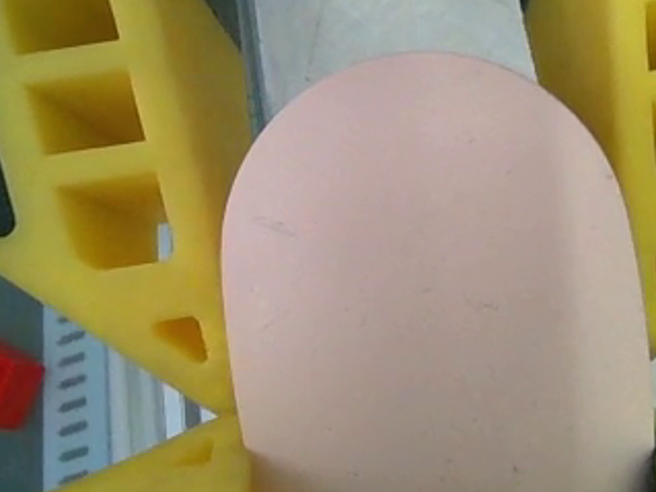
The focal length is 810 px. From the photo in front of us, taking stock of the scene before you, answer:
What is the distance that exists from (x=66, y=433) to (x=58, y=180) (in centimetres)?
34.6

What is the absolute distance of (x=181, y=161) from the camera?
89 millimetres

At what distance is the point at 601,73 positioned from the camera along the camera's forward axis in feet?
0.286

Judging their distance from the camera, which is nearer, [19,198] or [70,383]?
[19,198]

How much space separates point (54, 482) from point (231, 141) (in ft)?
1.126

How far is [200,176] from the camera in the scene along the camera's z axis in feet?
0.296

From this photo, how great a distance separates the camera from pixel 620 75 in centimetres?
8.3

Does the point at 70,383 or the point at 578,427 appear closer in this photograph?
the point at 578,427

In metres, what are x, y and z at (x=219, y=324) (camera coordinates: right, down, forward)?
(-0.012, 0.008, 0.093)

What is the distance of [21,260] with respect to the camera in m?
0.092

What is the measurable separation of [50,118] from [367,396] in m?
0.045

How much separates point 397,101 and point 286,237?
0.017m

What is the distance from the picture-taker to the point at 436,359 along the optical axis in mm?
77

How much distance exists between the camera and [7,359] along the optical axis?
413 millimetres

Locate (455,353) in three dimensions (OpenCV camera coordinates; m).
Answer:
(0.012, 0.010, 0.077)

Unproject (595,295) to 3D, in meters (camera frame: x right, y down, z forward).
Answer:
(0.025, 0.005, 0.075)

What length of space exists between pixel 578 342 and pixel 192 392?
45 mm

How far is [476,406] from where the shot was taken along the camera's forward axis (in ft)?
0.252

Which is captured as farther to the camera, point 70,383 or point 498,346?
point 70,383

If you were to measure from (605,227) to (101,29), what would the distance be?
0.198 ft

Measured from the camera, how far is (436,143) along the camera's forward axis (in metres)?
0.075
